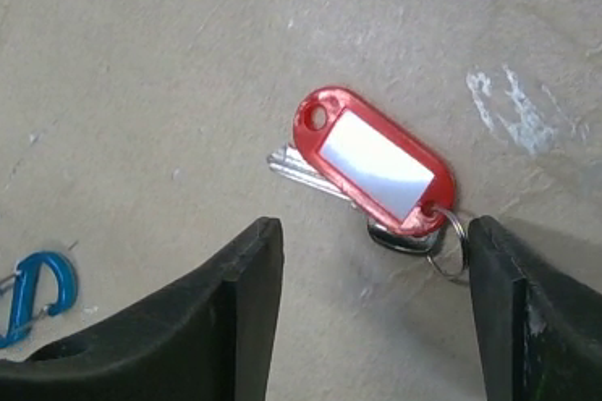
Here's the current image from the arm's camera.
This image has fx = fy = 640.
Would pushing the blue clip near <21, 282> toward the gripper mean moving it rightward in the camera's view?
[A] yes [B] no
A
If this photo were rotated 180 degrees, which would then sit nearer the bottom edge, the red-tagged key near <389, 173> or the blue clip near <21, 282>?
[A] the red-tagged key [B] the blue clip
A
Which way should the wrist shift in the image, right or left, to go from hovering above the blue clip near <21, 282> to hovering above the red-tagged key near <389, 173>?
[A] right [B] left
A
